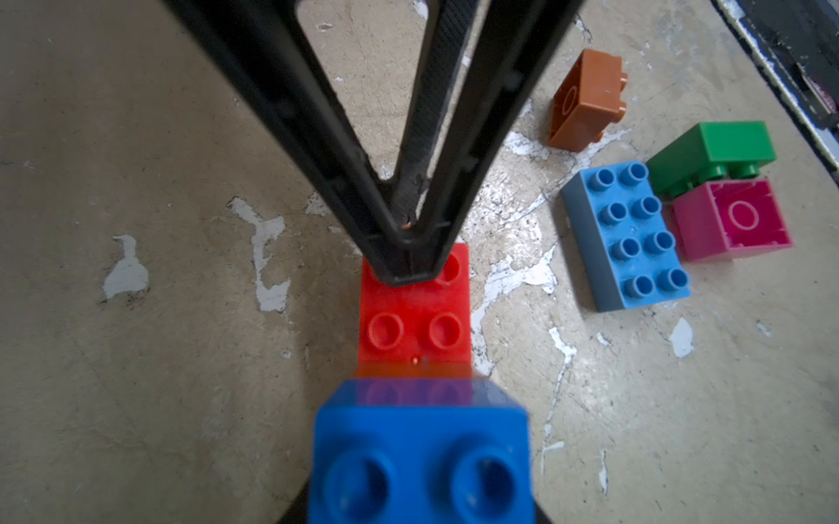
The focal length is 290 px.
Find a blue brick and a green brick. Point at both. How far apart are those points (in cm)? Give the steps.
Blue brick: at (636, 274), depth ≈ 13.1 cm
Green brick: at (721, 149), depth ≈ 13.2 cm
Difference in the image plane ≈ 6.6 cm
Depth difference = 13.2 - 13.1 = 0.1 cm
Distance = sqrt(difference in the image plane^2 + depth difference^2) = sqrt(6.6^2 + 0.1^2) = 6.6 cm
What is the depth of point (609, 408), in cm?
13.5
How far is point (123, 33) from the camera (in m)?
0.178
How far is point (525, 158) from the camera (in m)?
0.164
